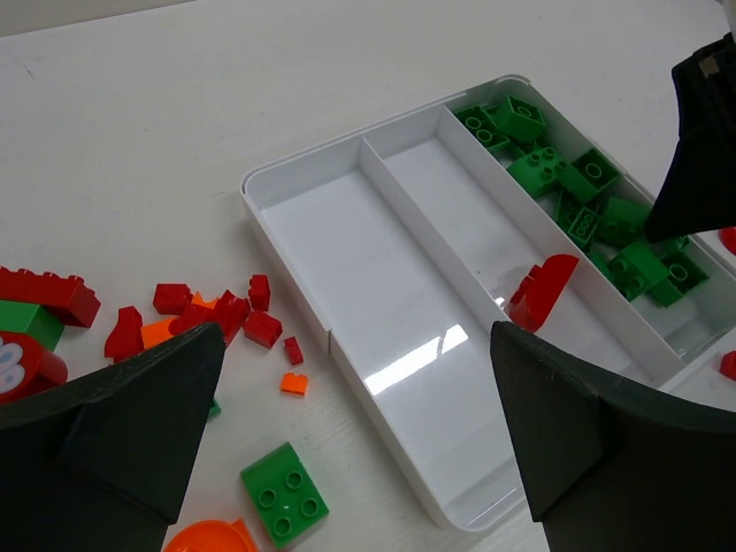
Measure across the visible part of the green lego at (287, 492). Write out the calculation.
Real size ≈ 3.1 cm
Endpoints: (258, 510), (311, 479)
Apparent size = √((311 - 258)² + (510 - 479)²) = 61 px
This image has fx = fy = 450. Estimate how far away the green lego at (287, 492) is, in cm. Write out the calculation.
Depth = focal length × real size / apparent size = 450 × 3.1 / 61 = 22.9 cm
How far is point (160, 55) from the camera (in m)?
0.43
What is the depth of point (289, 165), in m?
0.35
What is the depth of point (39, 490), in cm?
7.0
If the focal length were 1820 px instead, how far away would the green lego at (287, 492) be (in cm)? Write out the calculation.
Depth = focal length × real size / apparent size = 1820 × 3.1 / 61 = 92.5 cm
